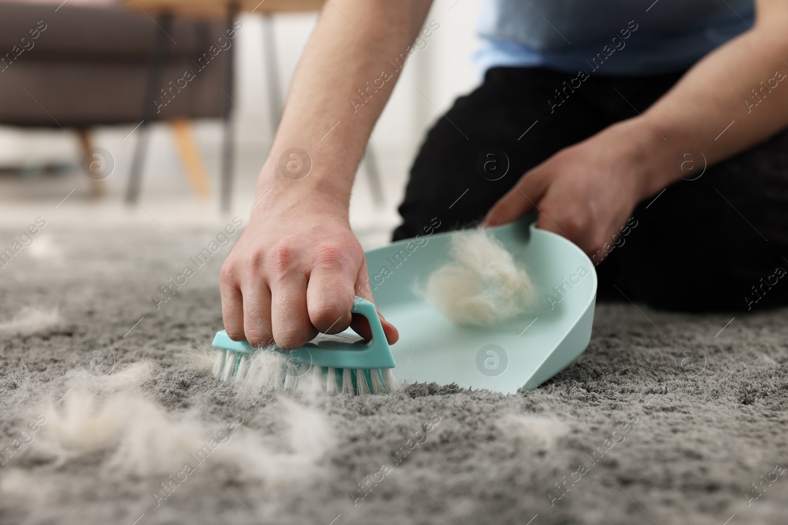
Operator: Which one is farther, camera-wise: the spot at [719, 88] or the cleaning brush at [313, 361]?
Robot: spot at [719, 88]
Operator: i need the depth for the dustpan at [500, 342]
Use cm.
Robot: 83.2
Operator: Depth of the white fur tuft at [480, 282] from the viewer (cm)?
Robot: 89.2
